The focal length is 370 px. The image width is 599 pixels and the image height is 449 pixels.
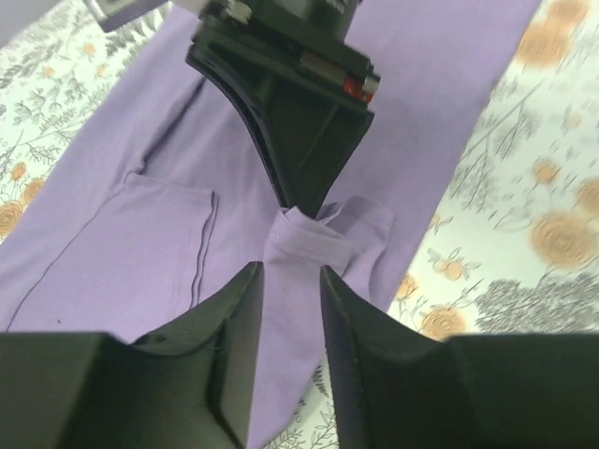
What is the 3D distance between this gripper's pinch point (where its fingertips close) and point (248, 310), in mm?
48

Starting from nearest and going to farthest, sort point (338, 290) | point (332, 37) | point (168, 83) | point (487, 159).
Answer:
point (338, 290), point (332, 37), point (487, 159), point (168, 83)

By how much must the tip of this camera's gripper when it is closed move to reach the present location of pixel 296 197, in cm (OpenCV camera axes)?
(0.4, -3.6, 7.2)

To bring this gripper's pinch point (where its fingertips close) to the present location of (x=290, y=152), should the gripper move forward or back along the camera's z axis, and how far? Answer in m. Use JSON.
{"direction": "forward", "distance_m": 0.058}

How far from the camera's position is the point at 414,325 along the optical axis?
263 mm

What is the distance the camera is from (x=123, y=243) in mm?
333

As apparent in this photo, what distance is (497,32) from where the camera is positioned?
0.32 meters

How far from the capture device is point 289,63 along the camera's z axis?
182 millimetres

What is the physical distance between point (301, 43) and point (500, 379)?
0.18 meters

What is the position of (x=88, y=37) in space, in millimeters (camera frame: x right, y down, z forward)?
(-247, -231, 440)

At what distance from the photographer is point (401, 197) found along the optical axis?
29.2cm

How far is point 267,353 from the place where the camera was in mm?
276

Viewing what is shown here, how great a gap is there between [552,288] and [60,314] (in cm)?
39.6

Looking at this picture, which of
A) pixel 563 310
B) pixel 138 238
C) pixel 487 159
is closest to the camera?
pixel 563 310

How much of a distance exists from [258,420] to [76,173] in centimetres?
29.3

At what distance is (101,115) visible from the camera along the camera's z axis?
1.239 ft

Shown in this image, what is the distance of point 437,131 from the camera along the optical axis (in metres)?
0.30

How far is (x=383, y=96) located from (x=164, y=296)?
25.6 centimetres

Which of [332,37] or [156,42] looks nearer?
[332,37]

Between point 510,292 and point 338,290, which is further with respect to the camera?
point 510,292

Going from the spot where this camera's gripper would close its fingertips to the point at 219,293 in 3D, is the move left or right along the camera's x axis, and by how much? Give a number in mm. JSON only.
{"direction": "left", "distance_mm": 20}

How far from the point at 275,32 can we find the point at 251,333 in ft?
0.46

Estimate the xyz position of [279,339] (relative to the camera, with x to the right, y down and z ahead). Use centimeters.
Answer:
(-0.9, 8.1, 26.8)

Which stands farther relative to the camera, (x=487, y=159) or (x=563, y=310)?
(x=487, y=159)

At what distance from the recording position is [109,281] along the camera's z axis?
325mm

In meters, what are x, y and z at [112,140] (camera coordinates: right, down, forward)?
(-0.182, -0.088, 0.370)
